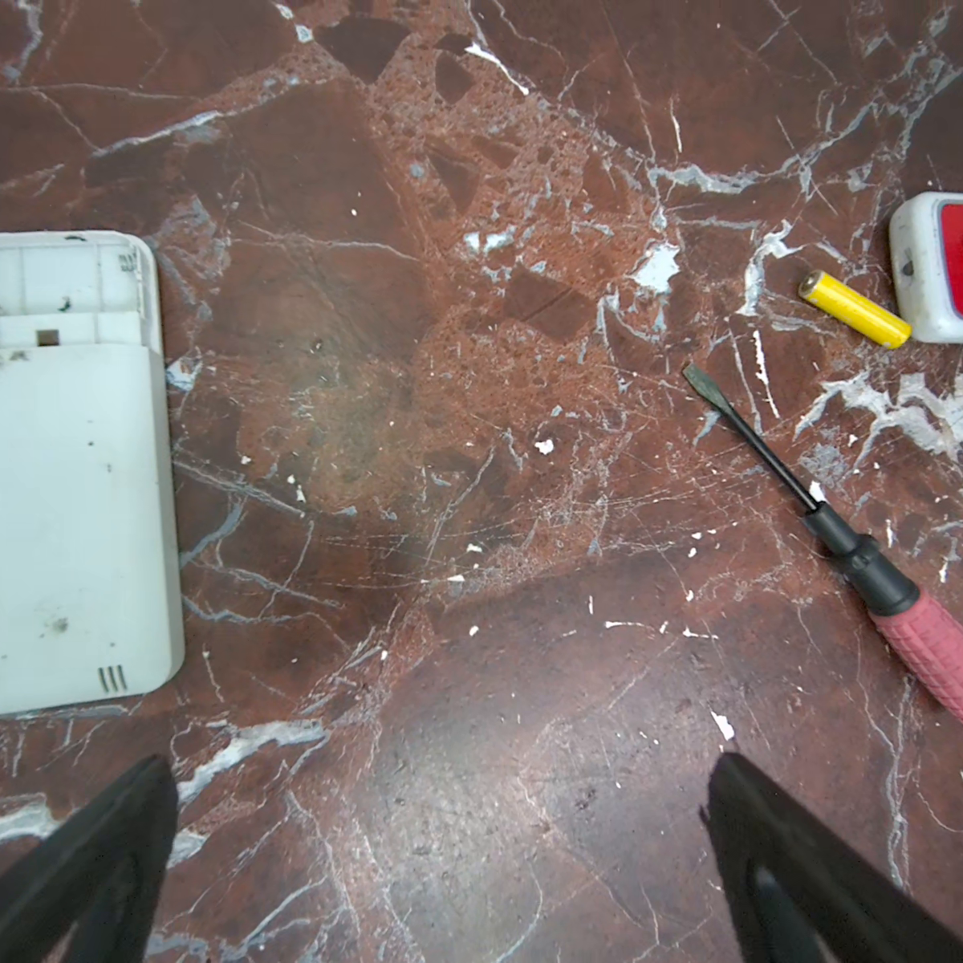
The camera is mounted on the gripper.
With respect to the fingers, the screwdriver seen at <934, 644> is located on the right.
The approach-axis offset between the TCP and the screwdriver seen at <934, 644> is 0.081 m.
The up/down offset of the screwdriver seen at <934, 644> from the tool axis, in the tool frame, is 0.045 m down.
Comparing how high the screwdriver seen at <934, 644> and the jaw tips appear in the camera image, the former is higher.
